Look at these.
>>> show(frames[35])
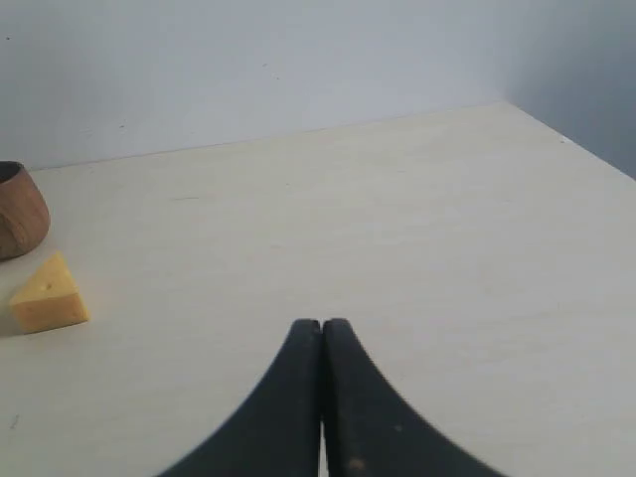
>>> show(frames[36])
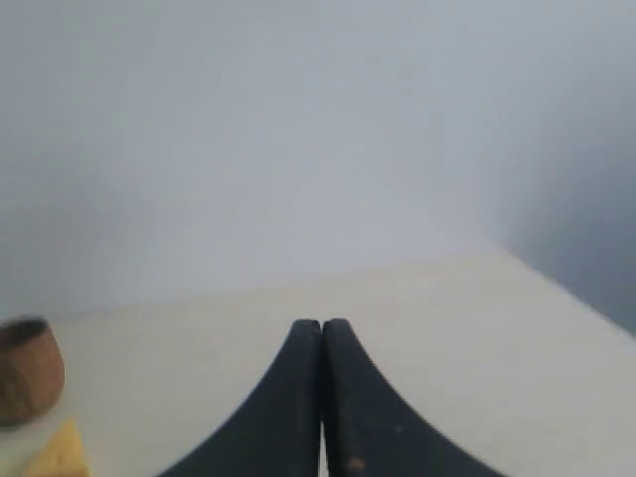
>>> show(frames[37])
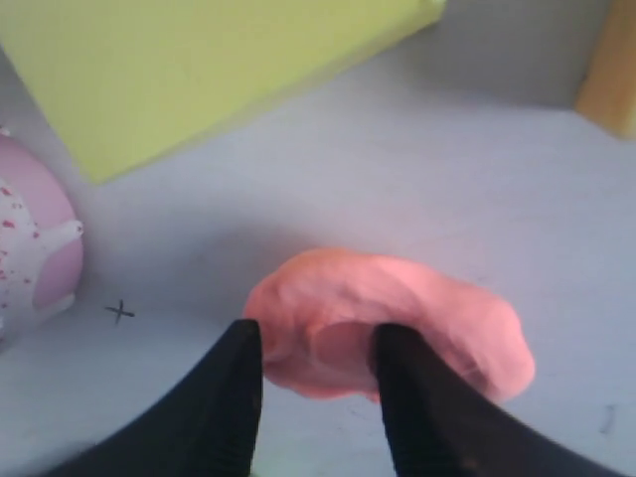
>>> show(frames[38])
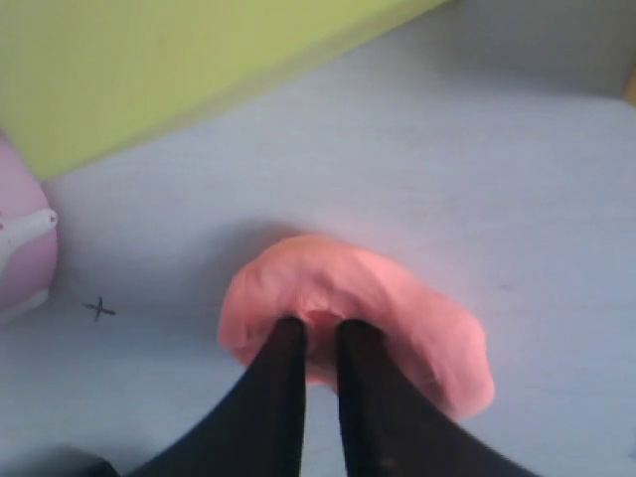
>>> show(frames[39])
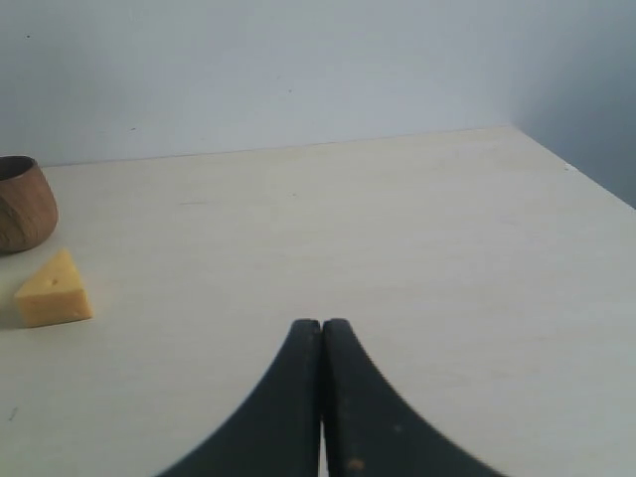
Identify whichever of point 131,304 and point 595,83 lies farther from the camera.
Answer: point 595,83
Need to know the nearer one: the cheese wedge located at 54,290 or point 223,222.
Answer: the cheese wedge located at 54,290
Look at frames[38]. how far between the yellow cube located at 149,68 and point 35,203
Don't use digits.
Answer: nine centimetres
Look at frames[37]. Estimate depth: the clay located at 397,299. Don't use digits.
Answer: eleven centimetres
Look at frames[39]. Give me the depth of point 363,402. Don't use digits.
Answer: eight centimetres
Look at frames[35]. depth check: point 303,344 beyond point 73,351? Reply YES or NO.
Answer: NO
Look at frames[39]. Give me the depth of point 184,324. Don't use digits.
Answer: thirty-nine centimetres
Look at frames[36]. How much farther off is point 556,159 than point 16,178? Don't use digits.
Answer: twelve centimetres
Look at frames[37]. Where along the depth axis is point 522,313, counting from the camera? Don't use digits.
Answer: fourteen centimetres
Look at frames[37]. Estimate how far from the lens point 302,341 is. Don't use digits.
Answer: twelve centimetres
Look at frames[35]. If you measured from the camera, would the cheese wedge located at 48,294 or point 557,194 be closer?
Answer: the cheese wedge located at 48,294
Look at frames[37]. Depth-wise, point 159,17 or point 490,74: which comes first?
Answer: point 159,17
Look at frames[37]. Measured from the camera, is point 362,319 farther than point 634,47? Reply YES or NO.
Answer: YES
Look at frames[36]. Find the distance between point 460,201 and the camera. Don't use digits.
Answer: seventy-three centimetres
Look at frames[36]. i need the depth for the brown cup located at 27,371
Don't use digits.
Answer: forty-six centimetres
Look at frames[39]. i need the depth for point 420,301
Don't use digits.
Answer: forty centimetres
